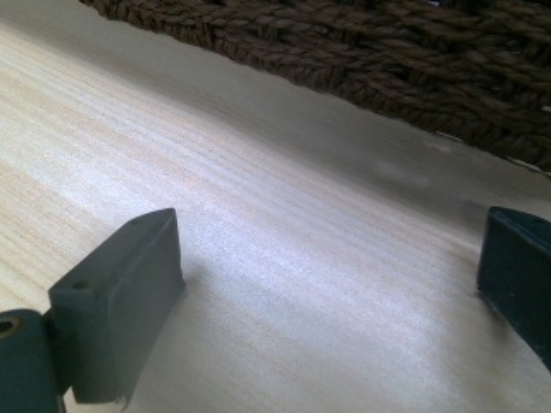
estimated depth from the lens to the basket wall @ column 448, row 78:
10.1cm
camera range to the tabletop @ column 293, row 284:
10.3cm
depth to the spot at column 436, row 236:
10.7cm
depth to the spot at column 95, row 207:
11.8cm
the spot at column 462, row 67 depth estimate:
9.7cm
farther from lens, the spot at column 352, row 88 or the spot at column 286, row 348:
The spot at column 352, row 88
